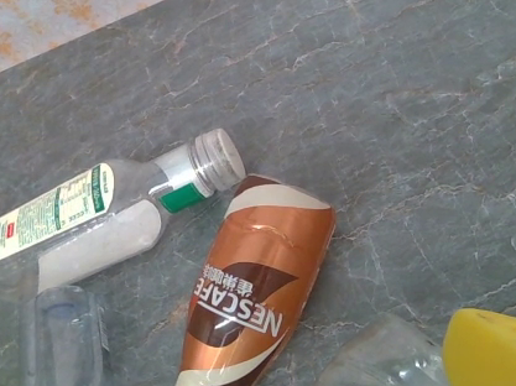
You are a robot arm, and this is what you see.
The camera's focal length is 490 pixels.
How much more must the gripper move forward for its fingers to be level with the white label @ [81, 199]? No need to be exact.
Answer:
Close to 211 mm.
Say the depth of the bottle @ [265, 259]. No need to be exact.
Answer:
Somewhere near 242 mm.
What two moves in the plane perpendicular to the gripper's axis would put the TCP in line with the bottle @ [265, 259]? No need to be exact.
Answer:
In the gripper frame, pointing the fingers straight at the bottle @ [265, 259] calls for a shift of 31 mm to the right and 83 mm down.
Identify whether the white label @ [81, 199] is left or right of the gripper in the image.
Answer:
That's left.
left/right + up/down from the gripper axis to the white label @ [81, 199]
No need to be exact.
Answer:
The alignment correction needed for the white label @ [81, 199] in the gripper frame is 83 mm to the left and 102 mm down.
